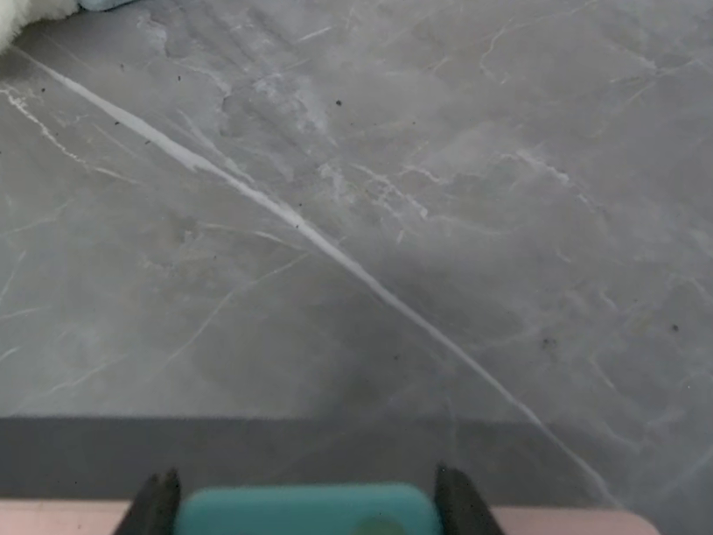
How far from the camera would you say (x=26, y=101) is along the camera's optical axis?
7.21 inches

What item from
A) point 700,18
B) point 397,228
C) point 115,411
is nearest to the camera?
point 115,411

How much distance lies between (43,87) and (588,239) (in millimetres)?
181

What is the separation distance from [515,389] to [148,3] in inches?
6.69

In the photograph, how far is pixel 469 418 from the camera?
163mm

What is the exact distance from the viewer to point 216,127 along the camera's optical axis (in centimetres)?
18.5

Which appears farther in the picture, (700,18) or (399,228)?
(700,18)

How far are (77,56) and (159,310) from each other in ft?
0.31

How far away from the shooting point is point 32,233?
169 mm

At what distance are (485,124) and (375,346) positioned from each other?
7.7 cm

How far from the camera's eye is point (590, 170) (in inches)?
7.48

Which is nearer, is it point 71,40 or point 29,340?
point 29,340

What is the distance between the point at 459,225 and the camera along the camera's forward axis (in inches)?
7.10

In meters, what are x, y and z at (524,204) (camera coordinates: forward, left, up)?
(0.184, -0.050, 0.019)

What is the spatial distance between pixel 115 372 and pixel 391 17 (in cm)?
14.3

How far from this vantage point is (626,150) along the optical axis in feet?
0.63

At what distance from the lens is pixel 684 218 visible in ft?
0.61

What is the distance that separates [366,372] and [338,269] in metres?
0.03

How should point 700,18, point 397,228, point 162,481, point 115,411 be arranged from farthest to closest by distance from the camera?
point 700,18 > point 397,228 > point 115,411 > point 162,481

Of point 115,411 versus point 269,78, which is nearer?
point 115,411

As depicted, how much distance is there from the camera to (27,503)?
0.411 ft

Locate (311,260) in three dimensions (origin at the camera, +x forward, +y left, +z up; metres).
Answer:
(0.173, 0.013, 0.003)

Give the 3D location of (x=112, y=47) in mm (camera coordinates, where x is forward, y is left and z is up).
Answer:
(192, 86, 73)
